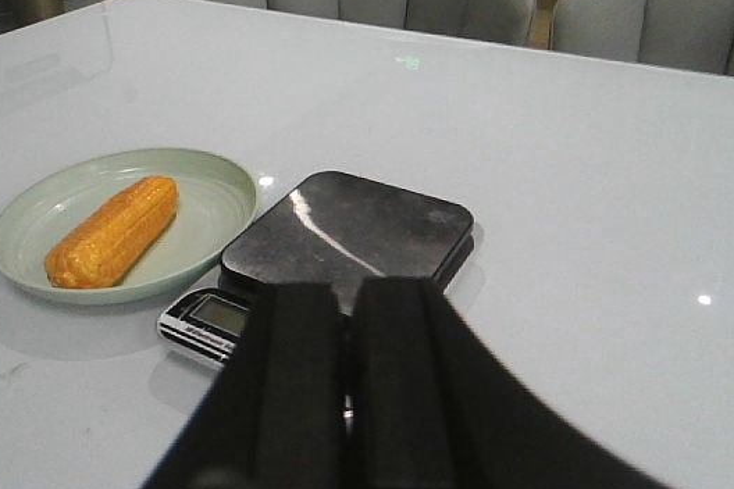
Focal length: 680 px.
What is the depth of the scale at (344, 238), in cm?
47.1
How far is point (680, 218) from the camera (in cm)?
54.1
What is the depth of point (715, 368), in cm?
40.6
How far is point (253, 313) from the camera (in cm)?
9.7
